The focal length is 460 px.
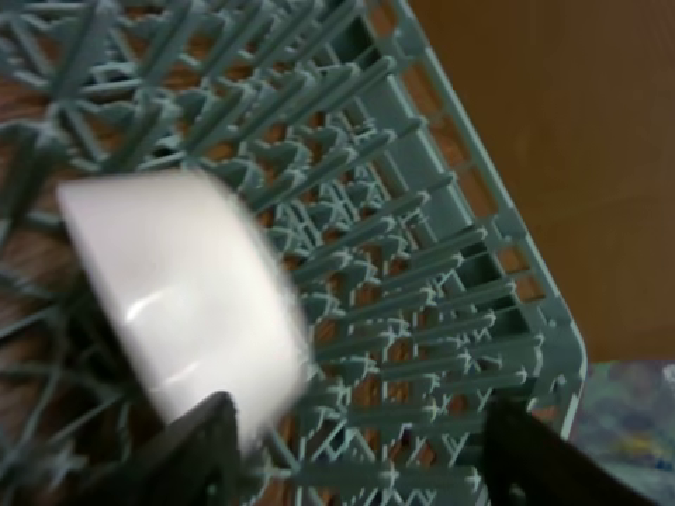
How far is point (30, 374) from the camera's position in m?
0.213

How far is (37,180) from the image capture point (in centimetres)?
22.6

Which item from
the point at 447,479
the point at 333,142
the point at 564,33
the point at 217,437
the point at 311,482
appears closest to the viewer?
the point at 217,437

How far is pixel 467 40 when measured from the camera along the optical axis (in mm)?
534

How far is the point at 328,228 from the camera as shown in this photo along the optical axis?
1.210ft

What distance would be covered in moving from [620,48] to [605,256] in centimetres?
23.8

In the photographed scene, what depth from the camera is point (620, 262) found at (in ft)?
1.758

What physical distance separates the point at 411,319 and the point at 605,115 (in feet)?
1.051

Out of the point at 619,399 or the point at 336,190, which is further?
the point at 619,399

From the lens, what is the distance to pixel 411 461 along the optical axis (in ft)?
1.140

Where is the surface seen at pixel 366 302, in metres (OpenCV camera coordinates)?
(0.024, 0.040, 0.366)

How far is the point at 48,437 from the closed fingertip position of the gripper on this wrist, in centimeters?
18.5

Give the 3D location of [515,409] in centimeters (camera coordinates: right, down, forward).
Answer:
(3.3, 2.9, 8.3)

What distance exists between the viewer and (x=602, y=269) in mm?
552

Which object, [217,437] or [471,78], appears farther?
[471,78]

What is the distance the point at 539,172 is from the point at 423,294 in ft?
0.881

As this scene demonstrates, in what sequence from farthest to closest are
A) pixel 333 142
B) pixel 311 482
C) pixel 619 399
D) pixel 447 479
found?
pixel 619 399 > pixel 333 142 > pixel 447 479 > pixel 311 482

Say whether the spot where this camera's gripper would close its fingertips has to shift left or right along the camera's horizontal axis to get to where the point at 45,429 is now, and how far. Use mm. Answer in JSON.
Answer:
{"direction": "left", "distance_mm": 136}

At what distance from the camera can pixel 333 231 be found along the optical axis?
0.377 meters

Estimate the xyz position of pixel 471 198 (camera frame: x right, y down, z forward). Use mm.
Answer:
(127, -51, 424)

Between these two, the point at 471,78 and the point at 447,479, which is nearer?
the point at 447,479

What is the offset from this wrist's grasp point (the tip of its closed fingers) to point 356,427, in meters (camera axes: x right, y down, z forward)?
(0.009, 0.088, 0.224)

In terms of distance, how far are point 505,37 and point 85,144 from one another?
1.499ft

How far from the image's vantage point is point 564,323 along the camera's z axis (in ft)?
1.387

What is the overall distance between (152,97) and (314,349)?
19.4 centimetres

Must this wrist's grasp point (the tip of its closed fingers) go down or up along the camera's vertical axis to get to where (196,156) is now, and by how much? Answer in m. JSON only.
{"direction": "up", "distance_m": 0.096}

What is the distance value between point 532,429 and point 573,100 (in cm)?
52.0
